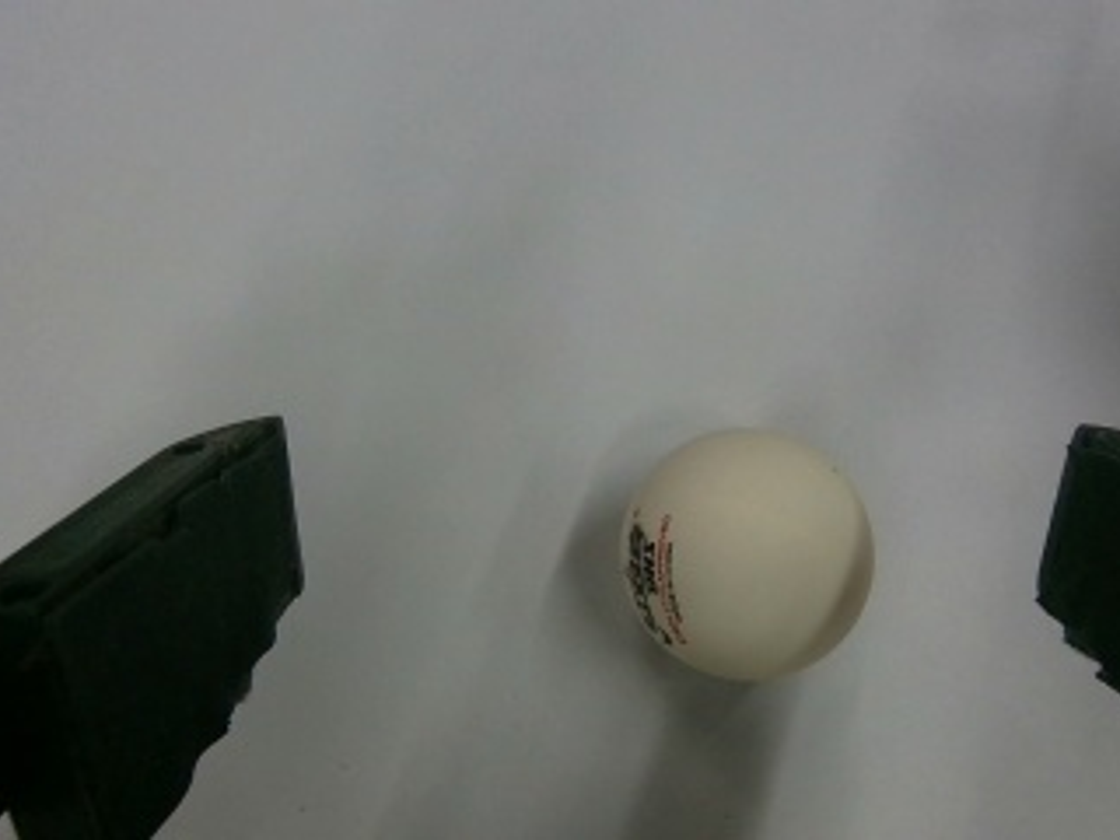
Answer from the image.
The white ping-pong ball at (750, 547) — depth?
4.2 inches
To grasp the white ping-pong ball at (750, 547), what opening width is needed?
1.5 inches
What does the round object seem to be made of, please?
Smooth plastic, it seems.
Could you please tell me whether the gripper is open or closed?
It is open.
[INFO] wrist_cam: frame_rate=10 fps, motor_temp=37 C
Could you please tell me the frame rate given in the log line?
10 fps
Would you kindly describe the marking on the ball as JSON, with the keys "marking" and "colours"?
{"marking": "printed text or logo", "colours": ["black", "red"]}
